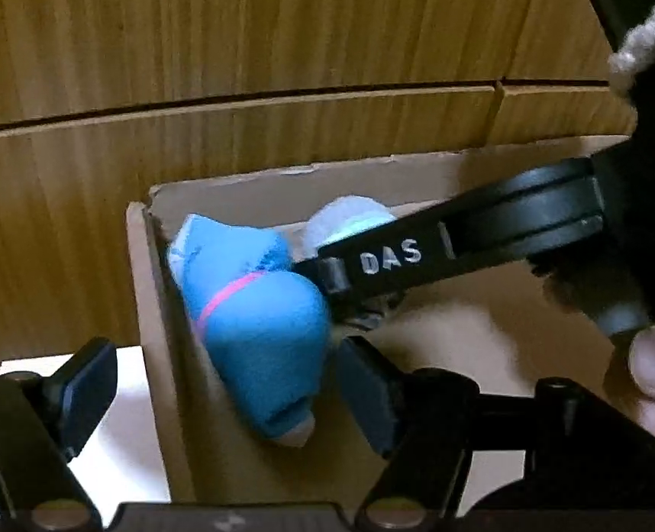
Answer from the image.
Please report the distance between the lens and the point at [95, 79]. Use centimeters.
The depth is 21.8 cm.
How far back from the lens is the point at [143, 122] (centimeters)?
Around 24.3 cm.
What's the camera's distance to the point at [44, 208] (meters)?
Depth: 0.263 m.
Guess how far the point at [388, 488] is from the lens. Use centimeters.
Approximately 7.3 cm.
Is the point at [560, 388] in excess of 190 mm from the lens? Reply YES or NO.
NO
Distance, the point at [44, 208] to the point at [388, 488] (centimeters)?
Around 25.1 cm, point to point.
